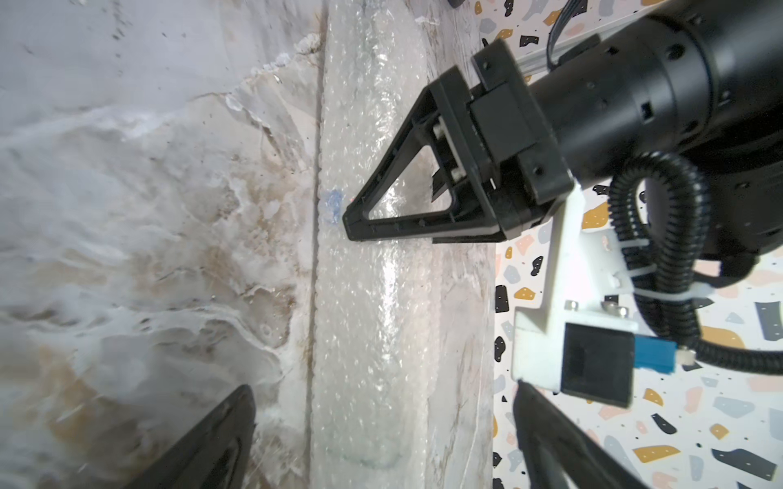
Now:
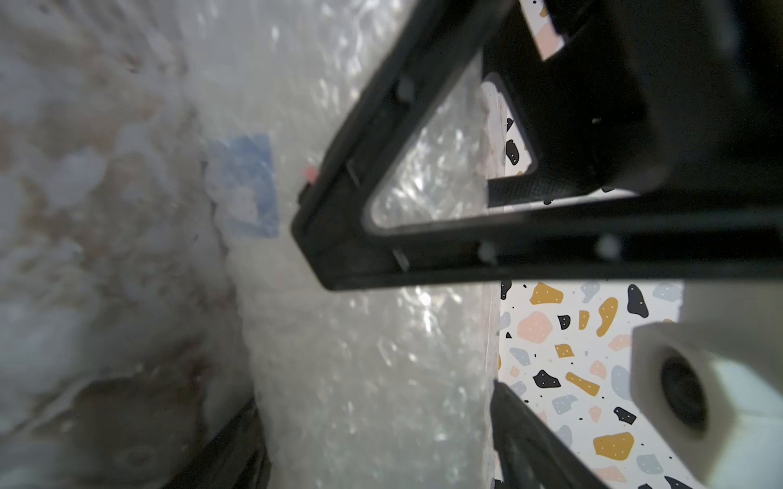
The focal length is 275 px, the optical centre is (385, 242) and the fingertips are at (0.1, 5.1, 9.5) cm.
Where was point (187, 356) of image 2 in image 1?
[288, 293]
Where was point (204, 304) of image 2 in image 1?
[298, 271]
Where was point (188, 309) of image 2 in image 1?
[292, 271]
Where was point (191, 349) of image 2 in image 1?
[290, 290]
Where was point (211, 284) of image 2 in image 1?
[302, 263]
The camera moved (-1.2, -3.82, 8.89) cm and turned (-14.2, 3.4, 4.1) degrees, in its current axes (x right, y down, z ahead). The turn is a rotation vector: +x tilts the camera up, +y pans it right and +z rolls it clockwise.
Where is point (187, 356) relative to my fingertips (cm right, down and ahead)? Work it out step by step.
In image 1: (288, 293)
Lens distortion: small
With the camera's turn undone = (288, 293) rotated by (14.2, -3.4, -4.1) degrees = (273, 232)
Disparity in y = 232 - 356 = -124 px
Pixels from centre = 232 - 242 = -10 px
Depth = (focal length * move down - pixels from centre * move ahead) / disparity = (275 * (-3.82) - (-10) * 8.89) / (-124) = (-1050.5 - (-88.9)) / (-124) = -961.6 / (-124) = 7.8 cm
Right of the camera: about -5.6 cm
Down from the camera: about 3.0 cm
From the fingertips = (right, down, depth) - fingertips = (-5.6, 3.0, 7.8) - (0.1, 5.1, 9.5) = (-5.7, -2.1, -1.7) cm
Between the fingers? no
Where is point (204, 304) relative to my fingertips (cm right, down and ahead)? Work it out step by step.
In image 1: (298, 271)
Lens distortion: small
With the camera's turn undone = (298, 271) rotated by (14.2, -3.4, -4.1) degrees = (279, 209)
Disparity in y = 209 - 304 = -95 px
Pixels from centre = 209 - 242 = -33 px
Depth = (focal length * move down - pixels from centre * move ahead) / disparity = (275 * (-3.82) - (-33) * 8.89) / (-95) = (-1050.5 - (-293.37)) / (-95) = -757.13 / (-95) = 8.0 cm
Right of the camera = (x - centre x) * depth / focal length = (204 - 385) * 8.0 / 275 = -5.3 cm
Down from the camera = (y - centre y) * depth / focal length = (304 - 242) * 8.0 / 275 = 1.8 cm
From the fingertips = (right, down, depth) - fingertips = (-5.3, 1.8, 8.0) - (0.1, 5.1, 9.5) = (-5.4, -3.3, -1.5) cm
Between the fingers? no
